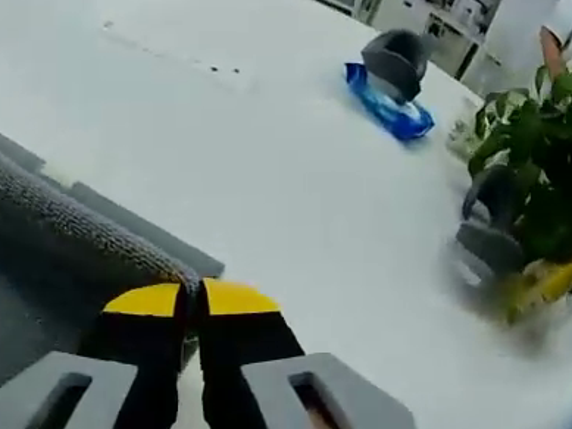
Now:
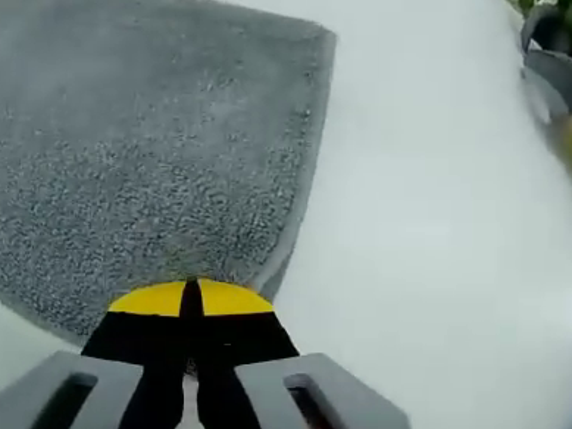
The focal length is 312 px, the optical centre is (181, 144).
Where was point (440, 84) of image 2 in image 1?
[343, 284]
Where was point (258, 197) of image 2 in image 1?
hidden
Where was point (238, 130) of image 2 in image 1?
hidden
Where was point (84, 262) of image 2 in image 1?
hidden
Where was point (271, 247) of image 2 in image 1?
hidden
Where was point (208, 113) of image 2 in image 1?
hidden
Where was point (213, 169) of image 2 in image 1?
hidden
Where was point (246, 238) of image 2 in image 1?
hidden
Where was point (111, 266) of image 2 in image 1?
hidden
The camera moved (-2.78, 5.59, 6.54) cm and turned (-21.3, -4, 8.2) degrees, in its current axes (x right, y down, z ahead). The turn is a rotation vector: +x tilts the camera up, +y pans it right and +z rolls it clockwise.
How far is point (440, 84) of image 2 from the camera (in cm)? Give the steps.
Same point in image 1: (343, 284)
Lens distortion: too large to triangulate
Estimated depth ≈ 16.7 cm
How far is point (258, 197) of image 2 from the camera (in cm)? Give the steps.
Same point in image 1: hidden, so can't triangulate
Estimated depth ≈ 12.4 cm
